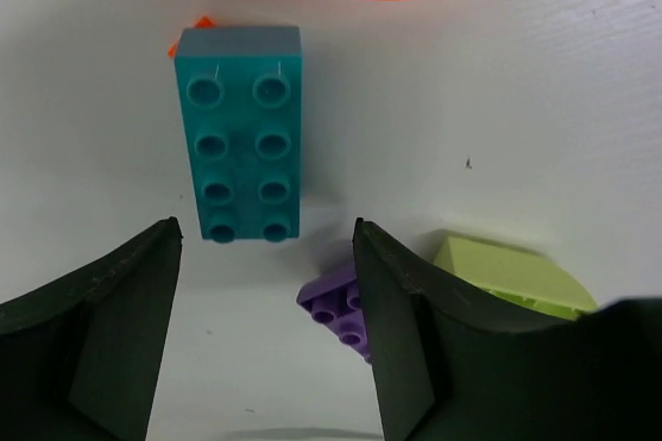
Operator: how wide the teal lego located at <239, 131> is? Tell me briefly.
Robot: 3.1 centimetres or so.
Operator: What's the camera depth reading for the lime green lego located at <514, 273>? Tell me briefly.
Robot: The depth is 15.1 centimetres.
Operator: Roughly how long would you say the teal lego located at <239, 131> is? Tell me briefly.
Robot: It's about 6.4 centimetres long.
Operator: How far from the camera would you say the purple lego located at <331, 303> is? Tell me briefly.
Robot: 16.6 centimetres from the camera.
